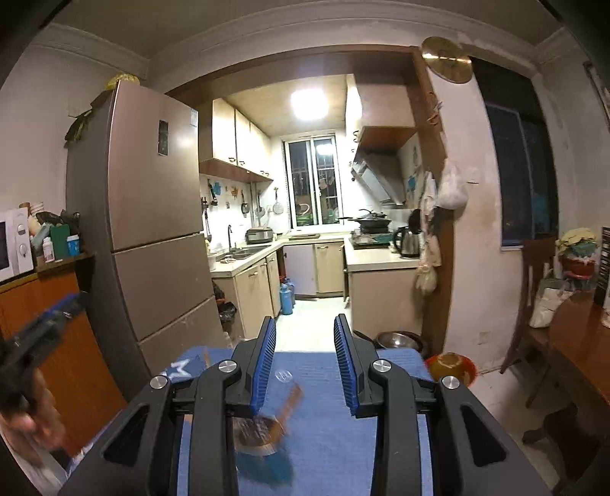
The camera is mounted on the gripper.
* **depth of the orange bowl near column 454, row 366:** 96.0 cm
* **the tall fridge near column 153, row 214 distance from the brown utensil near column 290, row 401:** 84.2 cm
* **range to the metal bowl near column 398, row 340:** 141.5 cm
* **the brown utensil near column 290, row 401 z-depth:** 48.5 cm
